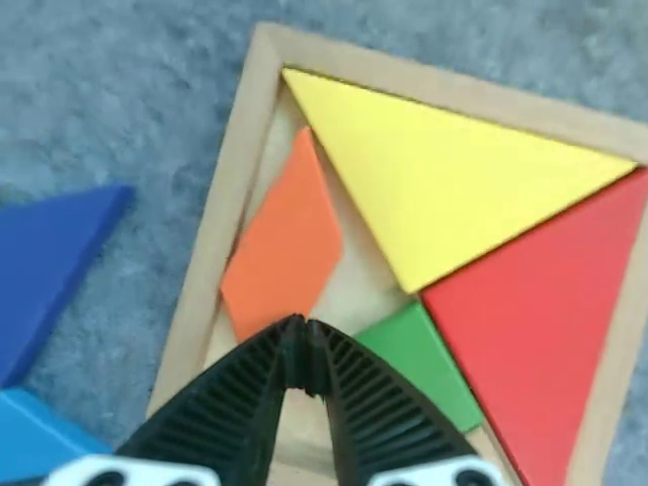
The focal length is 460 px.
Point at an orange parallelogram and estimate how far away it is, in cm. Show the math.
Position in the image: (284, 248)
Edges: (238, 340), (326, 181)
Apparent span = √((326 - 238)² + (340 - 181)²) = 182 px
True span ≈ 5.0 cm
Depth = focal length × true span / apparent span = 460 × 5.0 / 182 = 12.6 cm
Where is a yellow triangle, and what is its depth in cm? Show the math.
Position in the image: (435, 172)
Edges: (412, 293), (460, 116)
Apparent span = √((460 - 412)² + (293 - 116)²) = 183 px
True span ≈ 4.9 cm
Depth = focal length × true span / apparent span = 460 × 4.9 / 183 = 12.3 cm
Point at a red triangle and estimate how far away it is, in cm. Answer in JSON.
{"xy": [547, 324], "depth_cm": 12.0}
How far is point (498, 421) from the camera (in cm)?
12.0
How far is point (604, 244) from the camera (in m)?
0.121
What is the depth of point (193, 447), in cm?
8.1
